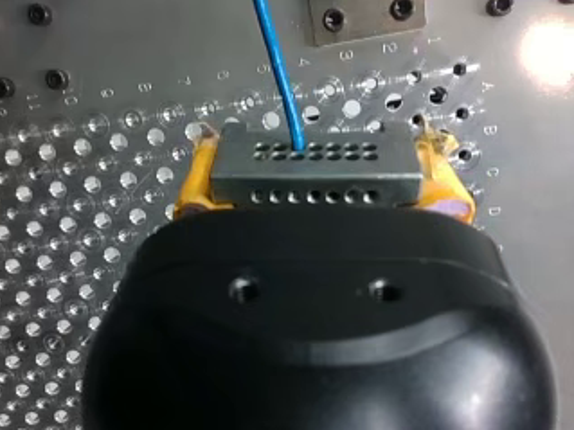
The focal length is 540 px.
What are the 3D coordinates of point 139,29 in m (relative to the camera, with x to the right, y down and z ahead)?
(-0.071, -0.089, 0.263)

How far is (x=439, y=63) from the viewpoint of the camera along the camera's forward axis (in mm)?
250

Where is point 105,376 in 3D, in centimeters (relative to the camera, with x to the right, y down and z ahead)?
(-2.7, 2.4, 8.0)

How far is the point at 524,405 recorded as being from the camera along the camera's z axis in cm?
7.4

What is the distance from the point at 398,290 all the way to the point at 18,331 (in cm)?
30.6

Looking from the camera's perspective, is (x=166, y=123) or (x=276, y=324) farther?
(x=166, y=123)

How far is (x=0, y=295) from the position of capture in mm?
317

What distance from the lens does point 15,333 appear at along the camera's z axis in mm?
323

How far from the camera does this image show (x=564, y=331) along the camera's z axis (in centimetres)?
28.0

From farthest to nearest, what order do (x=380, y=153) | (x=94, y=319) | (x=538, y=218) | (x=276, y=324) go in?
(x=94, y=319) > (x=538, y=218) > (x=380, y=153) > (x=276, y=324)

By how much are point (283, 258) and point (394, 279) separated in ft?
0.057

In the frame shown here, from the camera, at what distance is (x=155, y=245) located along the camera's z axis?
0.091m

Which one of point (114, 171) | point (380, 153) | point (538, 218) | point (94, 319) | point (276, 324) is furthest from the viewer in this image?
point (94, 319)

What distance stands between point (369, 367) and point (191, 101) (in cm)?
22.4

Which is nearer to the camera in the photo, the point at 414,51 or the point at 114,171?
the point at 414,51

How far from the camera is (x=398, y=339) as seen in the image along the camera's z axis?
0.070m

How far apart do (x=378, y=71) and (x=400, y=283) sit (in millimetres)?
195

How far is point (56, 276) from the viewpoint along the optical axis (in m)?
0.308

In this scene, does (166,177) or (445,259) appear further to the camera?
(166,177)

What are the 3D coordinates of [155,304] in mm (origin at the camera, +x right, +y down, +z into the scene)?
(-19, 13, 78)

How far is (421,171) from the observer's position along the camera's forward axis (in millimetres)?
118

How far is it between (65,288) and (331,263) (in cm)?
26.6

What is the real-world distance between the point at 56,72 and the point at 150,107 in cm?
4.8
